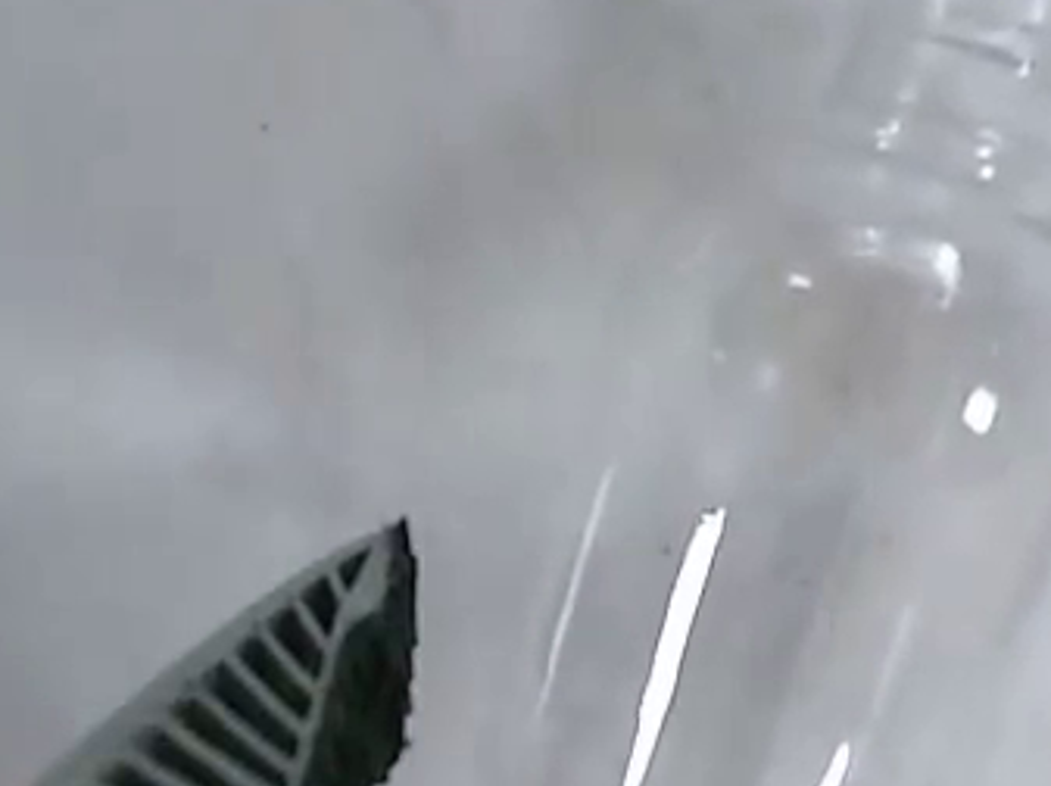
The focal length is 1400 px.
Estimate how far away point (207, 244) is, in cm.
13.6
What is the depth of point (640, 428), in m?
0.140
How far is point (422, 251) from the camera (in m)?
0.136
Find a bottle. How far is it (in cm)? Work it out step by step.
Position in the image: (818, 528)
Opposite edges: (592, 493), (1007, 637)
Size in pixels = sqrt((1007 - 592)**2 + (637 - 493)**2) = 439 px
Physical size ~ 4.5 cm
Depth = focal length * physical size / size in pixels = 1400 * 4.5 / 439 = 14.4 cm
